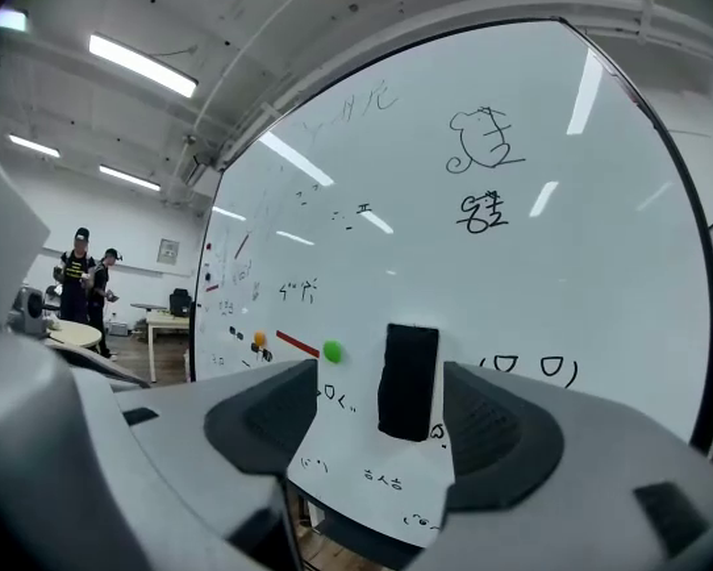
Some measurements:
Please identify which of the surface at x=530, y=129 and the surface at x=262, y=286 is nearest the camera. the surface at x=530, y=129
The surface at x=325, y=342 or the surface at x=418, y=290: which one is nearer the camera? the surface at x=418, y=290
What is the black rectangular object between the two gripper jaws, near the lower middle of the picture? It looks like a whiteboard eraser
What distance separates the surface at x=333, y=134 from the camera? I need it in cm. No need to be exact. Say it as you would aloud. thirty-two centimetres
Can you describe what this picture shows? A gripper's two jaws point toward a large board with doodles and writing on it, in a bright room where two people stand in the background.
Let me know the depth of the eraser at x=409, y=380. I need it in cm. No need to be exact. Say it as you would aloud. seventeen centimetres
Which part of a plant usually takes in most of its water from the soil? The roots
